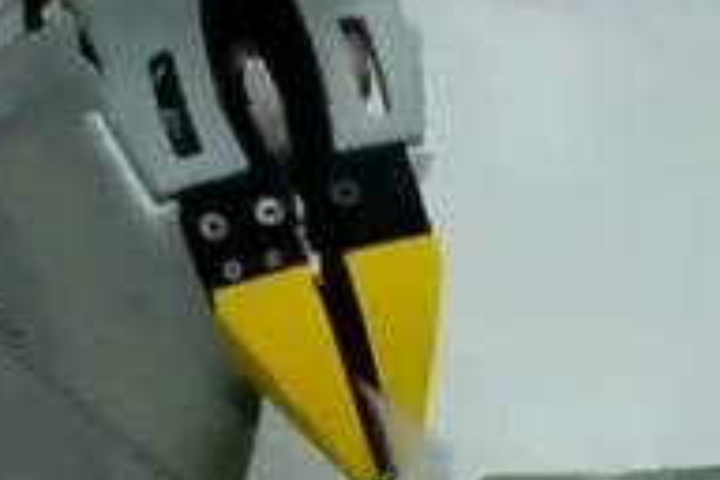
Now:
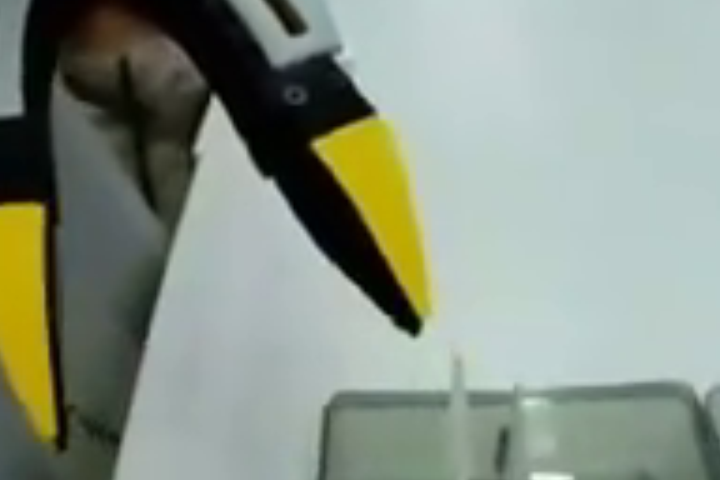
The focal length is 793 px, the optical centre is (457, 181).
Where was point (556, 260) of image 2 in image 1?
[677, 329]
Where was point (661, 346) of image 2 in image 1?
out of view
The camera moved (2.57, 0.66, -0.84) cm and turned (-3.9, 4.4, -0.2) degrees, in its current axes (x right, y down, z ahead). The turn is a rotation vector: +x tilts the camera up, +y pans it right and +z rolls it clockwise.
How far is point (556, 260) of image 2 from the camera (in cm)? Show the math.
In image 1: (677, 329)
Lens distortion: too large to triangulate
Estimated depth ≈ 35.3 cm
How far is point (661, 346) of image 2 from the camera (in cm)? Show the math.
In image 1: out of view, so can't triangulate
Estimated depth ≈ 31.2 cm
